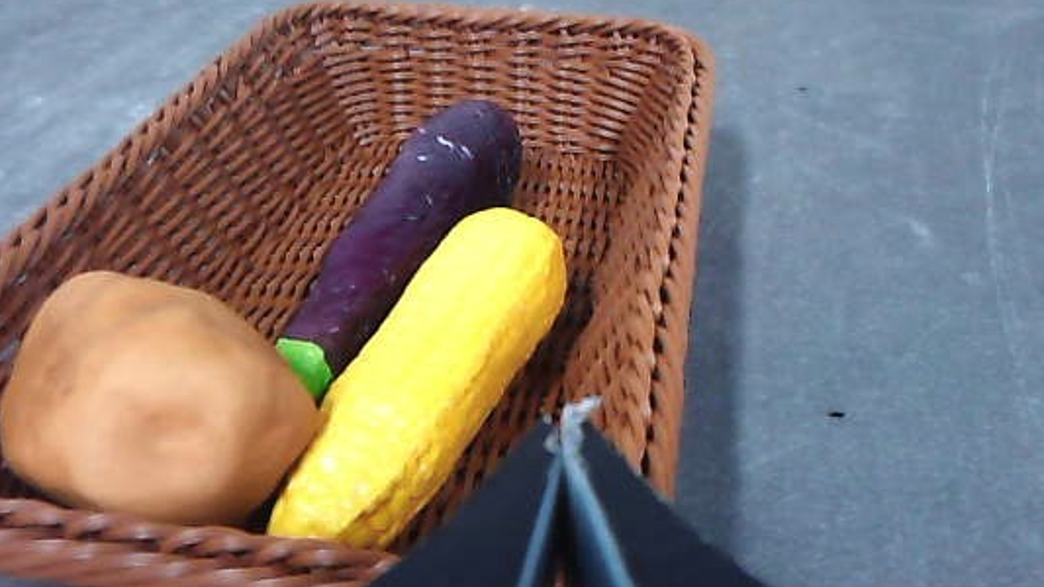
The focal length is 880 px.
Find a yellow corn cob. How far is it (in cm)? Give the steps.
Location: (408, 406)
Edges: (364, 348), (478, 427)
Apparent size = √((478 − 364)² + (427 − 348)²) = 139 px
Real size ≈ 3.7 cm
Distance = focal length × real size / apparent size = 880 × 3.7 / 139 = 23.4 cm
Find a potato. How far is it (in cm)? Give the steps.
Location: (147, 402)
Edges: (14, 367), (308, 441)
Apparent size = √((308 − 14)² + (441 − 367)²) = 303 px
Real size ≈ 7.0 cm
Distance = focal length × real size / apparent size = 880 × 7.0 / 303 = 20.3 cm
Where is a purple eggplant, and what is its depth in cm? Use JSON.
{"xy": [455, 167], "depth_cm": 30.9}
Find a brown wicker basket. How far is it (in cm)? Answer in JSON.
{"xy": [226, 196], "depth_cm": 32.5}
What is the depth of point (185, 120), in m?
0.31
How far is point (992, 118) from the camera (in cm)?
45.0
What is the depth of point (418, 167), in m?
0.30
